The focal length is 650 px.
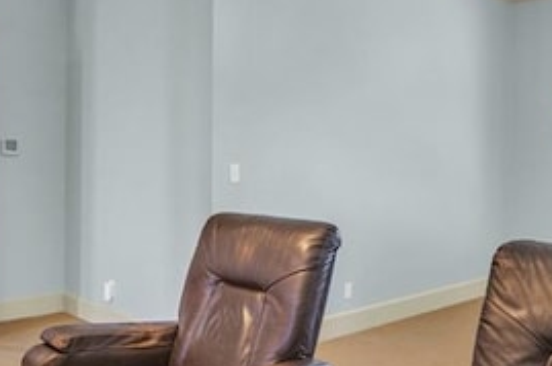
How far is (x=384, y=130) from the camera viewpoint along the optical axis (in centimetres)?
494

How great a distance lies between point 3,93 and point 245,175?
2.09 m

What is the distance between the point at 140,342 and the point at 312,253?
80 cm

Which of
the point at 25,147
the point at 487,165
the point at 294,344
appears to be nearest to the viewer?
the point at 294,344

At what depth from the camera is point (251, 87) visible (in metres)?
3.97

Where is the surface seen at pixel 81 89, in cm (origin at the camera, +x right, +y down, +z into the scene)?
(-148, -72, 491)

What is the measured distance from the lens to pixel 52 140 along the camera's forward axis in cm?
503

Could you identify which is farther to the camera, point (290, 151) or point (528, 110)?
point (528, 110)

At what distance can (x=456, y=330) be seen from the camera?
483 centimetres

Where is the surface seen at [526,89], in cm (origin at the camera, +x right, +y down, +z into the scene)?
(241, -91, 623)

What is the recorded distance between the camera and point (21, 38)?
4846 millimetres

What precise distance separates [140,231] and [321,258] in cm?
234

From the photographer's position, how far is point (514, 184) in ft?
20.7

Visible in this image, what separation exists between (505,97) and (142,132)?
3663mm

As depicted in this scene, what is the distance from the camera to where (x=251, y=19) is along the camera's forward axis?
12.9 feet

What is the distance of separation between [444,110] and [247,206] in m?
2.36

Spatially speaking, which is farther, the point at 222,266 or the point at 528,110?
the point at 528,110

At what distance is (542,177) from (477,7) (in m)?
1.71

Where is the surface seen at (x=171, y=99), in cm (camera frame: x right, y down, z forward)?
(-66, -53, 410)

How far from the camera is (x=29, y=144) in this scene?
4.92 metres

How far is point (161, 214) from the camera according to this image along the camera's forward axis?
165 inches

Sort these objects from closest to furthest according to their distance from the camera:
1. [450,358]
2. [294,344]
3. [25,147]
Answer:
[294,344] < [450,358] < [25,147]

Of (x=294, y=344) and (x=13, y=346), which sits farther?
(x=13, y=346)
